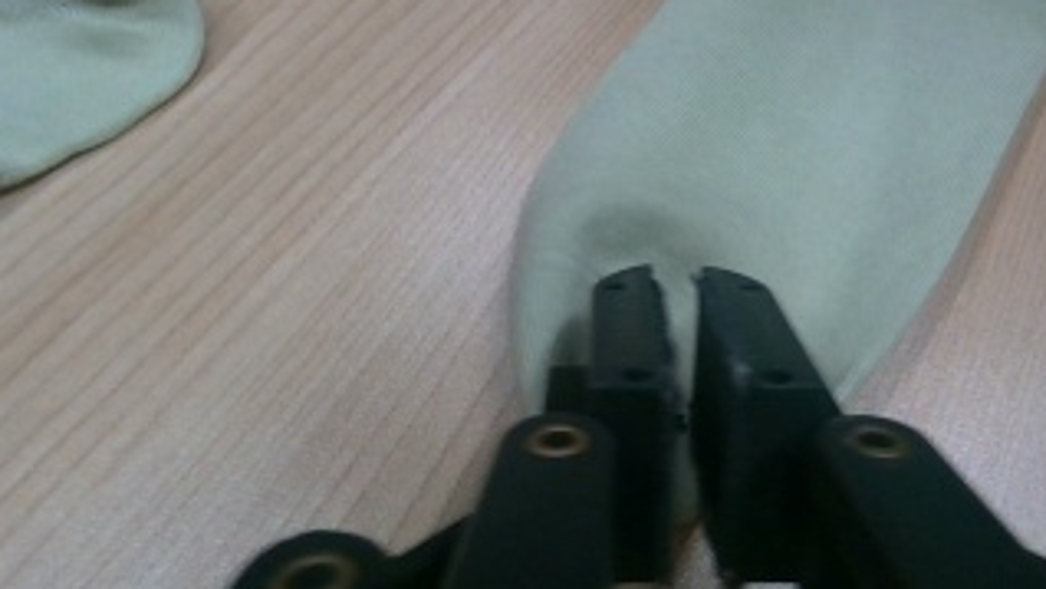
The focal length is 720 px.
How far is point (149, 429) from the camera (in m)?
0.11
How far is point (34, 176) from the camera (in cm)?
12.9
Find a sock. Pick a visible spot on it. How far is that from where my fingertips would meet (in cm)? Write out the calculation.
Where the fingertips would meet: at (669, 354), depth: about 11.4 cm
Sock: at (784, 139), depth: about 12.7 cm
Ahead = object depth - fingertip depth = 12.7 - 11.4 = 1.3 cm
Right of the fingertips: about 2.2 cm
Down from the fingertips: about -3.7 cm
Total distance = sqrt(ahead^2 + right^2 + down^2) = sqrt(1.3^2 + 2.2^2 + (-3.7)^2) = 4.5 cm
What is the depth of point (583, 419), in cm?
7.1
